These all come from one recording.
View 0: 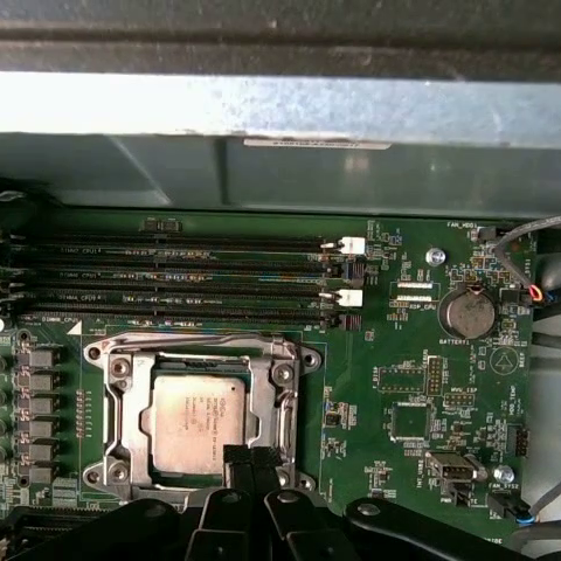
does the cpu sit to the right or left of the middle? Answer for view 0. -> left
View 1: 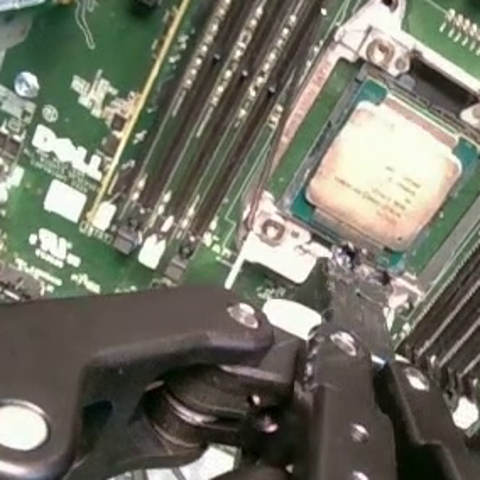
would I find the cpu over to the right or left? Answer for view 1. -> right
